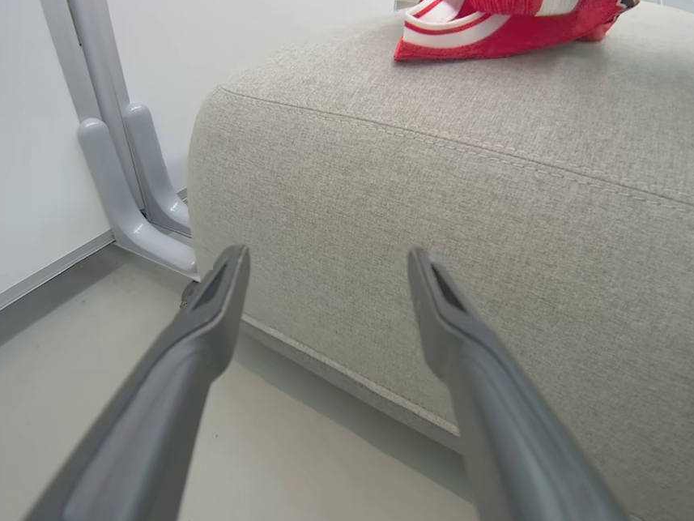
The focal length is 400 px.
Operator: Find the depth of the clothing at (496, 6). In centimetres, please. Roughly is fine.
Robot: 25 cm or so.
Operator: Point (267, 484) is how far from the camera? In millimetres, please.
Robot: Roughly 383 mm.
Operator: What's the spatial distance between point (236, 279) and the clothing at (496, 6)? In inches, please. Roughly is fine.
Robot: ~10 in
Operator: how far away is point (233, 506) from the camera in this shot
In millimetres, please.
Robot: 365 mm.
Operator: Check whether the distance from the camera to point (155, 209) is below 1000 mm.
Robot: yep
